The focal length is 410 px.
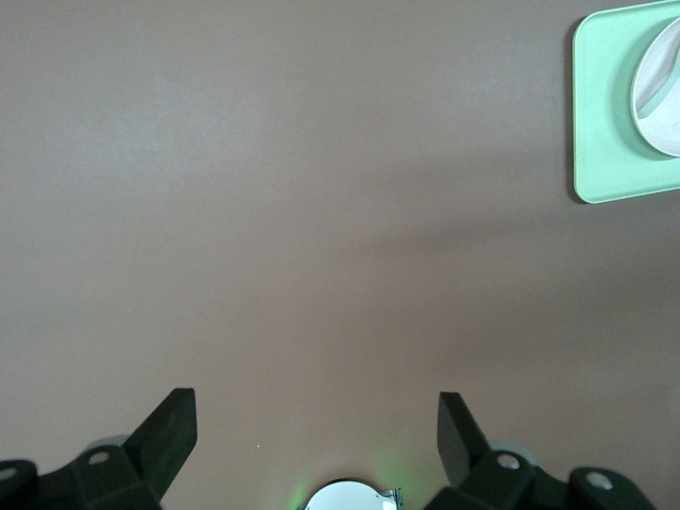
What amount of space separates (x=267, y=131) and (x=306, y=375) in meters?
0.38

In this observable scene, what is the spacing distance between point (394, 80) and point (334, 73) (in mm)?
85

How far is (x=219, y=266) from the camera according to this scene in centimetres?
61.6

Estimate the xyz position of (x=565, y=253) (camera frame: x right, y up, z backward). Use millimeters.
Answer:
(356, 10, -654)

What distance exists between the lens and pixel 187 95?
1.823 ft

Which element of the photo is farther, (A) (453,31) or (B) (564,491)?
(A) (453,31)

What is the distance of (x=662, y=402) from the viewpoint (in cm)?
73.8

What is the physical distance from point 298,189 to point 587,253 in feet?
1.54

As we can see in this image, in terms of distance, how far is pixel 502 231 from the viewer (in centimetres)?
63.7

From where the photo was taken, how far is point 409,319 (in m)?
0.66

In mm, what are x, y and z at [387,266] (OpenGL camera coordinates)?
(68, -10, -637)

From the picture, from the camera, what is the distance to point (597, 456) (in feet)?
2.48

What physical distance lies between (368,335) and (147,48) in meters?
0.51

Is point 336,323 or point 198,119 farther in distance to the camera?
point 336,323

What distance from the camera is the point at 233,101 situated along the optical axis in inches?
22.14

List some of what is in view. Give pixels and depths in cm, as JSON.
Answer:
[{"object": "tray", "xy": [601, 129], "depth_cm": 60.8}]

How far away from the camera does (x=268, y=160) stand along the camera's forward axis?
1.920 ft

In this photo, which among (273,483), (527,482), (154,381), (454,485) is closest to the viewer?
(527,482)
